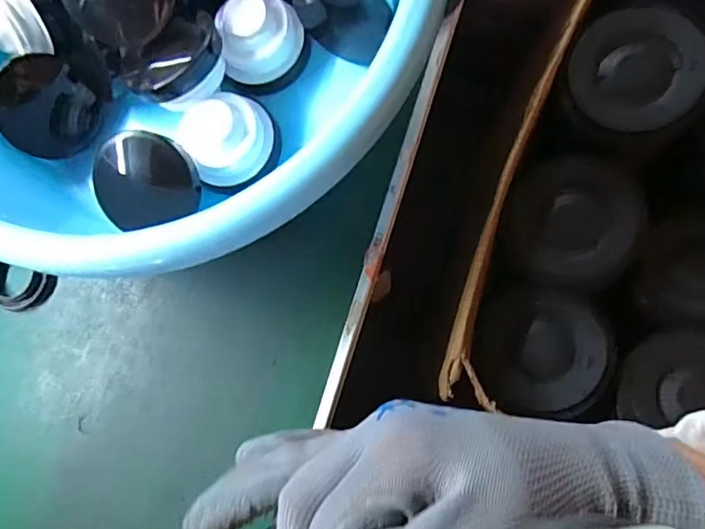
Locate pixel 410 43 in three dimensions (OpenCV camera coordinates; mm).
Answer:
(31, -117, 298)

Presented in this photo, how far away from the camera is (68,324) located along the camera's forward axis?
0.452 metres

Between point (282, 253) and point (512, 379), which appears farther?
point (512, 379)

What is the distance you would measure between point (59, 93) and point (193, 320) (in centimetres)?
22.7

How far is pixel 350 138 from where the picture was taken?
0.982ft

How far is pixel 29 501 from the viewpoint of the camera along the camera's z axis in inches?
17.07

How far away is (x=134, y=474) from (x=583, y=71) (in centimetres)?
50.4

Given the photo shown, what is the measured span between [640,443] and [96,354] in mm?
398

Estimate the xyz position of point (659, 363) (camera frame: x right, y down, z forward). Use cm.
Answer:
(27.7, 9.0, 47.8)

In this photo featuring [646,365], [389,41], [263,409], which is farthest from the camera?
[646,365]

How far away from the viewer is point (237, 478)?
0.227 meters

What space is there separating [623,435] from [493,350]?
0.294 metres

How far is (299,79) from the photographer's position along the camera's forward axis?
44.9cm

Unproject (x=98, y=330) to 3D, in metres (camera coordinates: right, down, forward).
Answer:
(-0.208, 0.055, 0.445)

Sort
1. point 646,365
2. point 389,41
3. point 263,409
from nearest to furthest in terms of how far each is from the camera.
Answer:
point 389,41, point 263,409, point 646,365

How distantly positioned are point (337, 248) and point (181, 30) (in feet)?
0.665

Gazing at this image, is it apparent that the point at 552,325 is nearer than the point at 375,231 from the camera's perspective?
No

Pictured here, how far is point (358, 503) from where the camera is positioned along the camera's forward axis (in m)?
0.183

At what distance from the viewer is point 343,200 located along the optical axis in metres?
0.434

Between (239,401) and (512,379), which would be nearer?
(239,401)

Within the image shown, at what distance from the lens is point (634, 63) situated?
47.0 centimetres

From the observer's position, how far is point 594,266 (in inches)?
18.89

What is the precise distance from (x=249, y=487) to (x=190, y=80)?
30.1 cm
